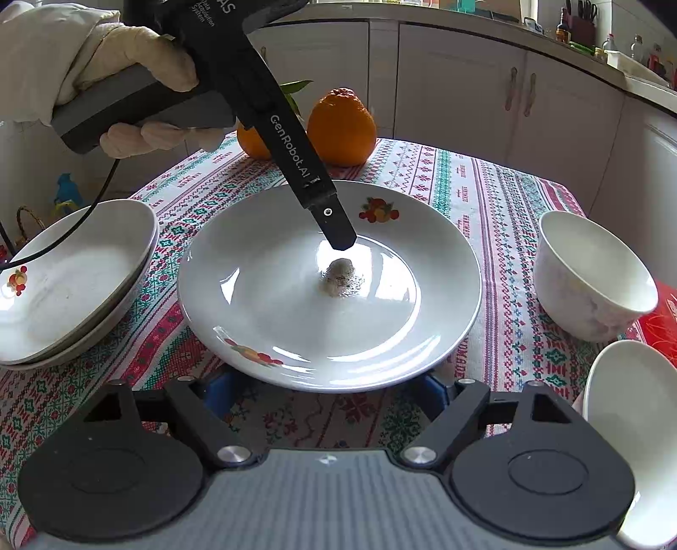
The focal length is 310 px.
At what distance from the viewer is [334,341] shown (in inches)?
6.29

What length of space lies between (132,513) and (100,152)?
181.3 cm

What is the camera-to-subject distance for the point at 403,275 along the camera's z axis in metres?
0.201

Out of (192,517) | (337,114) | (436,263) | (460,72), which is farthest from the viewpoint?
(460,72)

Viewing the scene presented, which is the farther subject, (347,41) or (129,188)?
(129,188)

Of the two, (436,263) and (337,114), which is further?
(337,114)

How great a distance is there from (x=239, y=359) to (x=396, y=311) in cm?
9.2

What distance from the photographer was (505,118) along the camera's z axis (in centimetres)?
73.1

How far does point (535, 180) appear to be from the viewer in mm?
354

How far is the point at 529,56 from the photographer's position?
0.564 m

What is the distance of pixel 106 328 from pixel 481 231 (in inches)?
11.79

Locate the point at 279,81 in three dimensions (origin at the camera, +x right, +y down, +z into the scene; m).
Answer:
(-0.158, -0.680, 0.849)

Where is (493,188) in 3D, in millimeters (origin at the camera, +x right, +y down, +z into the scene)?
(198, -123, 326)

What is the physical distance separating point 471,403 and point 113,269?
263mm

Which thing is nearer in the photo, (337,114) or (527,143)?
(337,114)

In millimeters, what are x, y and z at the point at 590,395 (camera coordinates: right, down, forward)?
(108, 43, 91)

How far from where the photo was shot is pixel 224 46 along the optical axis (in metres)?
0.114

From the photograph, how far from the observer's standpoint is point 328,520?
0.039 metres

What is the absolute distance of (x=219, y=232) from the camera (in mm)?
204

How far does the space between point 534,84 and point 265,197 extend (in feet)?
3.038

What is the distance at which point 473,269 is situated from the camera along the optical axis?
16.0cm

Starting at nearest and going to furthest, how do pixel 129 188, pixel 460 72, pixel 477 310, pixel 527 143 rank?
pixel 477 310 → pixel 460 72 → pixel 527 143 → pixel 129 188

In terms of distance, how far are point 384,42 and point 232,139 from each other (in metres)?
0.624
